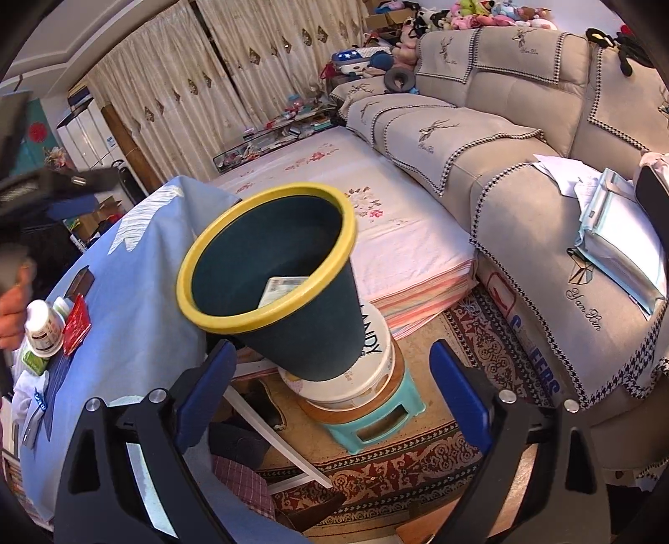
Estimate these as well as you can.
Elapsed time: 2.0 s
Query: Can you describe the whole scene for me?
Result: A cluttered living room is seen through a wide-angle lens, with a dark bin with a yellow rim in the middle and gripper jaws with blue pads at the bottom. A beige sofa with covers runs along the right, with papers on it and stuffed toys along the top. On the left is a table with a blue cloth and small items, and patterned curtains hang at the back.
Query: i need the depth for the point at 376,356
Give it in metres.
Result: 0.41
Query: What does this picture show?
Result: It shows a gripper's view of a home living room with a yellow-rimmed bin in front of a low table and a beige sofa.
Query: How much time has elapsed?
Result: The elapsed time is 2.0 s.
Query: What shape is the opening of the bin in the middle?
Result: The opening of the bin is round.
